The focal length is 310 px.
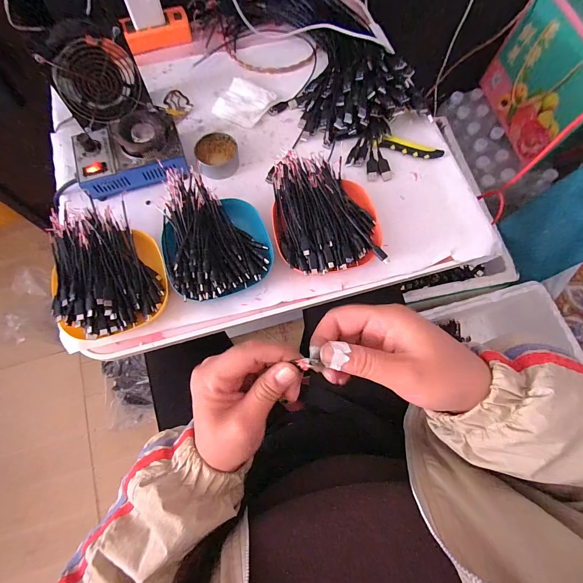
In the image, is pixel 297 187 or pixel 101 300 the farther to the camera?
pixel 297 187

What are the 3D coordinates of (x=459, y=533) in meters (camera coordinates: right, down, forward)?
(0.108, 0.157, 0.193)

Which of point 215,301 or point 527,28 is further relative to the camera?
point 527,28

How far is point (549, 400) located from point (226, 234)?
0.354 meters

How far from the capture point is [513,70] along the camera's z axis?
83.8cm

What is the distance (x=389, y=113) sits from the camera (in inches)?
19.18

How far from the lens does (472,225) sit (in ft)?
1.495

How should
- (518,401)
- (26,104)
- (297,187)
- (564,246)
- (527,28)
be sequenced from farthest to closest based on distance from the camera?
(527,28)
(564,246)
(26,104)
(297,187)
(518,401)

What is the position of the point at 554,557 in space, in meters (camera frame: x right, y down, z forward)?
(0.148, 0.151, 0.171)

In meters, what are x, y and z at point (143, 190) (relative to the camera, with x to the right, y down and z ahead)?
(-0.221, -0.148, 0.454)

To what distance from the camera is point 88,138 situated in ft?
1.390

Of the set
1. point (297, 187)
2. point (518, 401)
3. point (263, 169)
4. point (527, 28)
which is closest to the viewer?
point (518, 401)

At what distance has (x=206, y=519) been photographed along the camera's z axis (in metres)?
0.211

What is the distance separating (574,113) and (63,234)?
1.000 metres

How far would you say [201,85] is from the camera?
54.0 cm

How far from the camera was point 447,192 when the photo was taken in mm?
477

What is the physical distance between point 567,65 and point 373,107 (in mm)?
546

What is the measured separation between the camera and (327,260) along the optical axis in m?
0.388

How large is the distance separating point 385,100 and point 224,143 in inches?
9.67

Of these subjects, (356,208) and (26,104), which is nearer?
(356,208)

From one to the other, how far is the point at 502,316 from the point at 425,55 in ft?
2.318

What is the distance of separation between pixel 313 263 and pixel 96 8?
1.810 feet

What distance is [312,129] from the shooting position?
50.1cm
